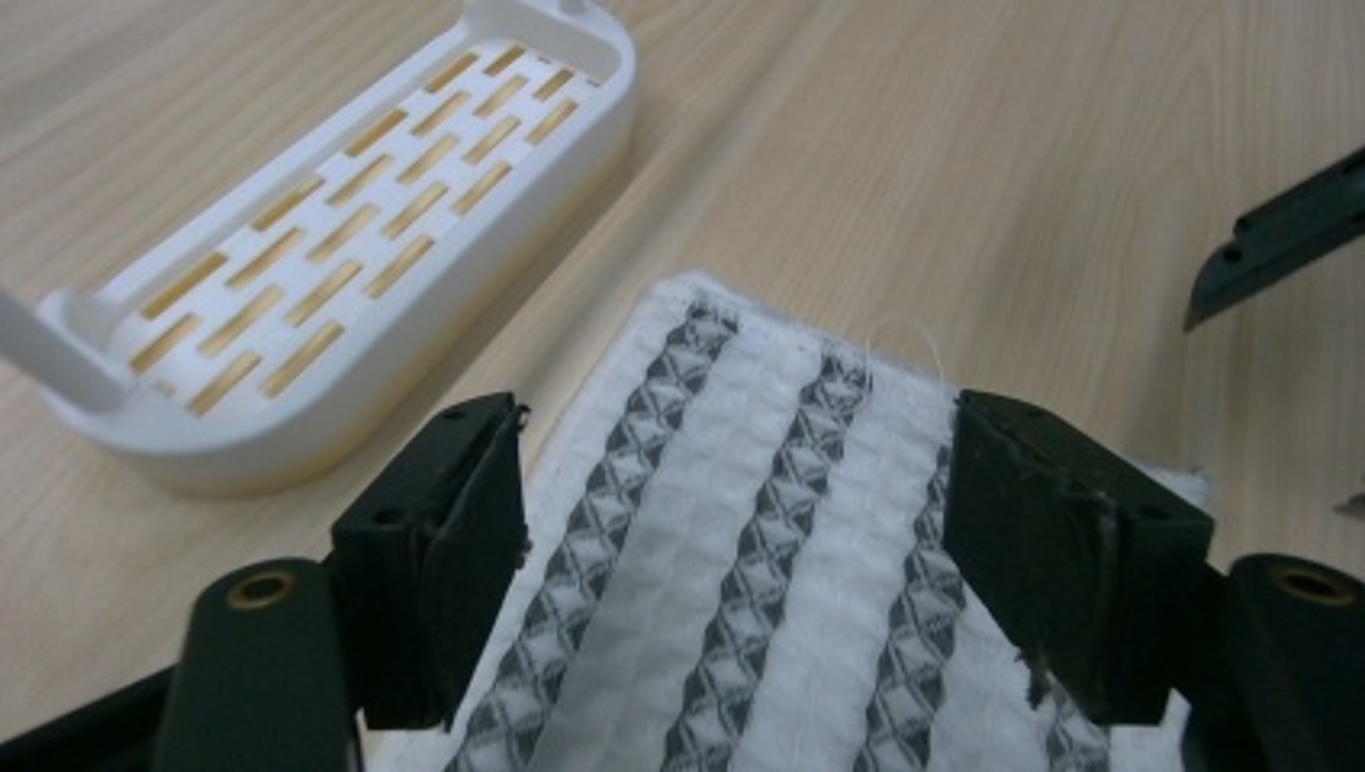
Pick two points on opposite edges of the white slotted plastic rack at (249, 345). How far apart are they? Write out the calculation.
Actual span ≈ 14.5 cm
Opposite edges: (85, 431), (633, 86)
Span in pixels = √((633 - 85)² + (431 - 86)²) = 648 px
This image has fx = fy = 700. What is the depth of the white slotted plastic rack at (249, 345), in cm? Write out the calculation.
Depth = focal length · actual span / span in pixels = 700 · 14.5 / 648 = 15.7 cm
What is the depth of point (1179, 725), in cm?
13.3
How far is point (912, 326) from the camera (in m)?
0.19
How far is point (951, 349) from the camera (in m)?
0.19
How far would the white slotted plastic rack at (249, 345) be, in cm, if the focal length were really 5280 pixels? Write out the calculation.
Depth = focal length · actual span / span in pixels = 5280 · 14.5 / 648 = 118.1 cm
